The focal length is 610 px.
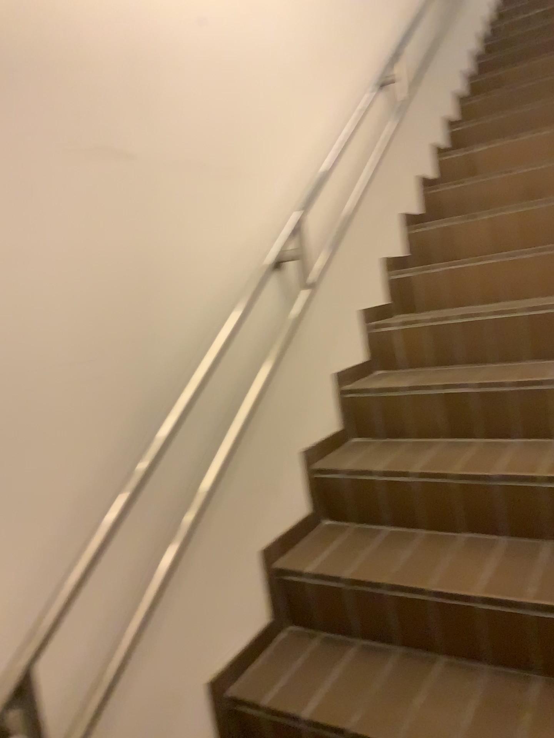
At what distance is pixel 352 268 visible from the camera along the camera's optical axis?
7.36 feet

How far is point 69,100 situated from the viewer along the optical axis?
1.18m

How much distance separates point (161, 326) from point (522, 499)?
0.97 meters

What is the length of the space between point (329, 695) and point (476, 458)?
0.73 meters

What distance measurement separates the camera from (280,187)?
73.0 inches

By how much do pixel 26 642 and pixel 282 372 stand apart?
100cm

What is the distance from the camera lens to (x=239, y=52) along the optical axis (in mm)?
1714

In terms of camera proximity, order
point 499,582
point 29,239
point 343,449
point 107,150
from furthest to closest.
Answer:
1. point 343,449
2. point 499,582
3. point 107,150
4. point 29,239

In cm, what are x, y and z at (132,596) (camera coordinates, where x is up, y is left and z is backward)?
(-46, 28, -119)

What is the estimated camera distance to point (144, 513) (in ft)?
4.22

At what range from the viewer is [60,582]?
1021mm

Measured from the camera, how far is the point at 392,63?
277cm

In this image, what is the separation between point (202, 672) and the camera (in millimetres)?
1393

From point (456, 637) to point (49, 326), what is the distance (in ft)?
3.61

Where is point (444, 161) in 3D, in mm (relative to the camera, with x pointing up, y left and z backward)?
(1011, -854, -3107)

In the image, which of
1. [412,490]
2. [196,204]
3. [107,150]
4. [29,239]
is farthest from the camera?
[412,490]

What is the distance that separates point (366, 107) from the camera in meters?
2.47

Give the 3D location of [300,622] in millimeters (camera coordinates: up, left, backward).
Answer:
(-691, -64, -1617)

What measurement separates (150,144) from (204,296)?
1.22 feet

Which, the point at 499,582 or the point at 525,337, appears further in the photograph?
the point at 525,337

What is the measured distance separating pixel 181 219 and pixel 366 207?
1151mm

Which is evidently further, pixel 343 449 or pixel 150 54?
pixel 343 449

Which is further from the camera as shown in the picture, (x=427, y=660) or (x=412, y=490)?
(x=412, y=490)
